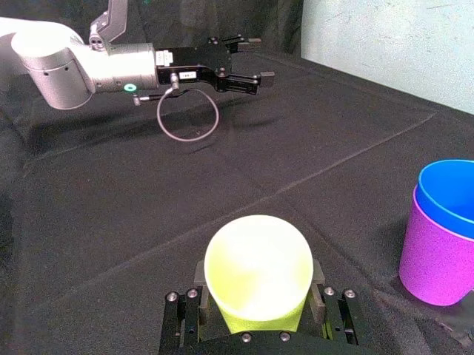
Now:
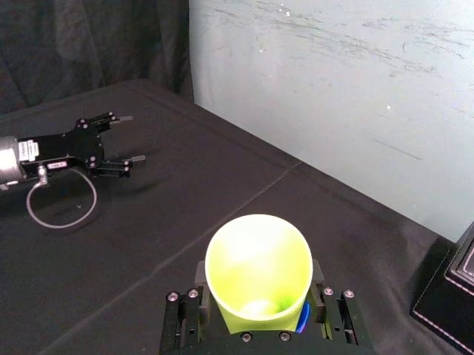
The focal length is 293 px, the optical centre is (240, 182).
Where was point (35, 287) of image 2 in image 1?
[158, 191]
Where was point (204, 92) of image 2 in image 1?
hidden
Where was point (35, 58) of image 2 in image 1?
[164, 17]
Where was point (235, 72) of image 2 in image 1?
[352, 40]
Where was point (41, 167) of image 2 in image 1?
[173, 74]
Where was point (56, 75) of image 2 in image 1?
[179, 35]
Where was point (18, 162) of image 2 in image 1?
[155, 66]
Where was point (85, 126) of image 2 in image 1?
[215, 42]
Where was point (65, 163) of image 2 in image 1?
[195, 74]
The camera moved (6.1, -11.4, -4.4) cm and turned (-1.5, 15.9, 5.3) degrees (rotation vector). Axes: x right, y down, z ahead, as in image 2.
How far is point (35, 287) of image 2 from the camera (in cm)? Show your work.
In image 1: (158, 191)
Lens distortion: small
With the camera's turn undone = (158, 191) rotated by (1.5, -15.9, -5.3) degrees = (61, 197)
Parallax in y = 197 - 287 = -90 px
Pixels from centre = 197 - 182 = 15 px
Depth = (focal length · move down - pixels from centre · move ahead) / parallax = (293 · (-11.4) - 15 · (-4.4)) / (-90) = (-3340.2 - (-66)) / (-90) = -3274.2 / (-90) = 36.4 cm
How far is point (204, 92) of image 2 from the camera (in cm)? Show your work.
In image 1: hidden, so can't triangulate
Depth ≈ 115.9 cm
